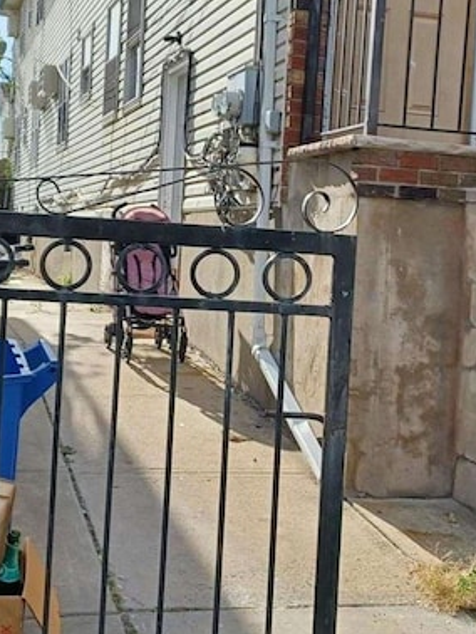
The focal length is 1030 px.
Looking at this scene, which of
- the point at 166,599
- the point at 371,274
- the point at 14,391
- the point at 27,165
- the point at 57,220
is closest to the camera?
the point at 57,220

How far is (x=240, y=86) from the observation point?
640cm

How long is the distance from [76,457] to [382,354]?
169 cm

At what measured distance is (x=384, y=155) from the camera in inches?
199

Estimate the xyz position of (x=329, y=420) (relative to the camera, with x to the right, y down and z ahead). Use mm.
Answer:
(210, 234, 2386)

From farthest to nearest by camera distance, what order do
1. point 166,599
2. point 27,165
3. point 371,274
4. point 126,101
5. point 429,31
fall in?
1. point 27,165
2. point 126,101
3. point 429,31
4. point 371,274
5. point 166,599

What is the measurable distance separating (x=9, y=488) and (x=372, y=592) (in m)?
1.73

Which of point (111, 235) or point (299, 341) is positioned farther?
point (299, 341)

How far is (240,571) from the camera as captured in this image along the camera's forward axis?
3.98m

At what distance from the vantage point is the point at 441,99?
6.42 metres

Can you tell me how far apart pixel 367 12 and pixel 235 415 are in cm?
262

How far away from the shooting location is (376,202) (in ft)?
16.6

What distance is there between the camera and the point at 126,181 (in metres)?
11.2

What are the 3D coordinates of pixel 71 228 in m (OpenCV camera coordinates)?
(-0.35, -0.19, 2.19)

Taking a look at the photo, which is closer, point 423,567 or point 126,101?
point 423,567

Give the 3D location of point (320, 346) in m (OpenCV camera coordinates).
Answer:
(0.44, 0.15, 5.48)

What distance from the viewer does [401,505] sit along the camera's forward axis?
16.7ft

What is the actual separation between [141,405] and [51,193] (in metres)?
9.75

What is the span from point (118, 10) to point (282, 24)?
6548 millimetres

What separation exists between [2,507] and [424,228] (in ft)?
10.4

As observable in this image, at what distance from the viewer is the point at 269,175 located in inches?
248

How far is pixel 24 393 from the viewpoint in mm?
3265

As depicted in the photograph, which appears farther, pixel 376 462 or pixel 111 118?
pixel 111 118
